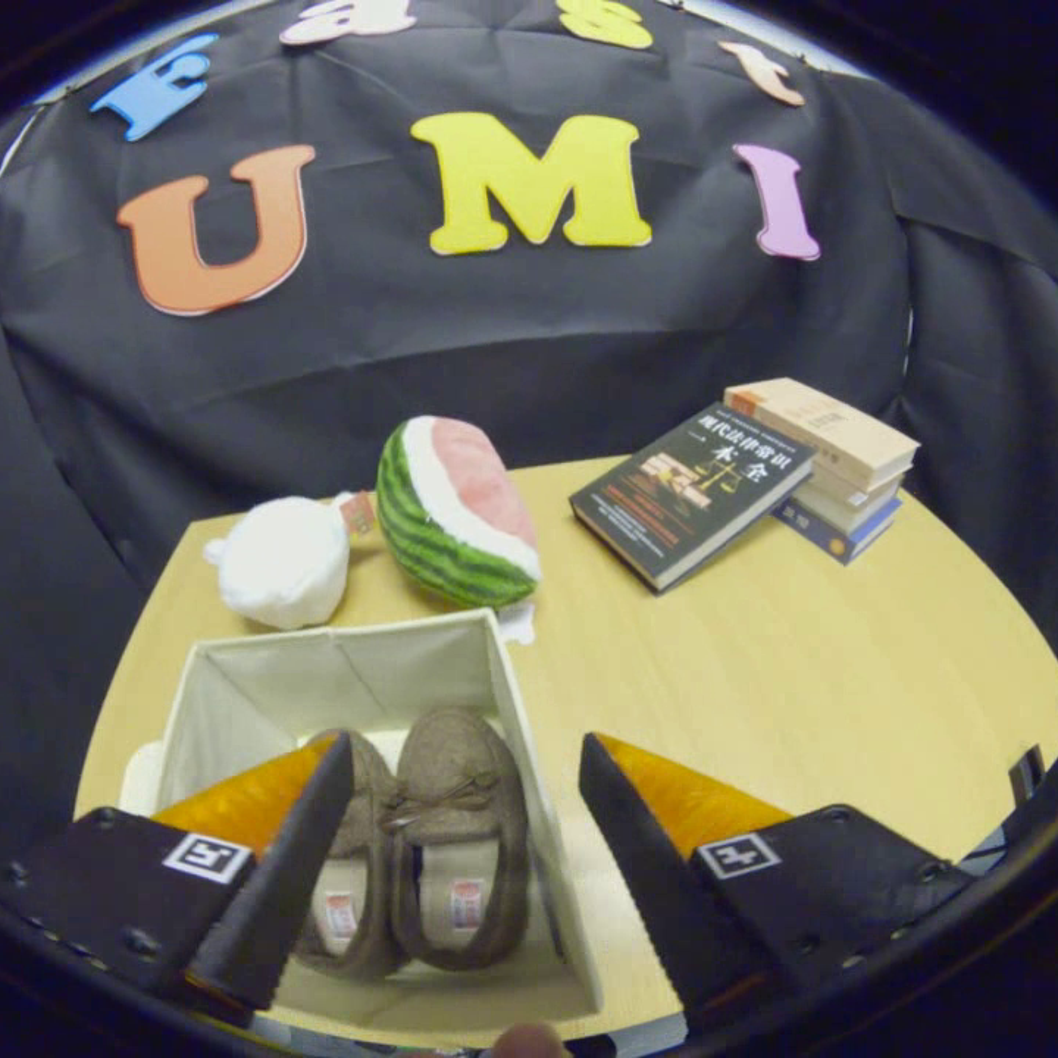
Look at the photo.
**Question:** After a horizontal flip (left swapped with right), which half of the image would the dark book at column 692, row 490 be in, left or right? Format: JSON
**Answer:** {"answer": "left"}

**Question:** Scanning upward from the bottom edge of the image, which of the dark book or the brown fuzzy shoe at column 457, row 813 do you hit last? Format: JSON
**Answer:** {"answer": "the dark book"}

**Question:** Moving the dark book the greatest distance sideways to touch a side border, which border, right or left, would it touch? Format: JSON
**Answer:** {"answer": "left"}

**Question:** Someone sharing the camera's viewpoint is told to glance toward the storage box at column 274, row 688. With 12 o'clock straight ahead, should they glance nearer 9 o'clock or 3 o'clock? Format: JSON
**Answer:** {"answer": "9 o'clock"}

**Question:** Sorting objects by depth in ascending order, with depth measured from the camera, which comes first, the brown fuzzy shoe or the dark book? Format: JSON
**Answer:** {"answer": "the brown fuzzy shoe"}

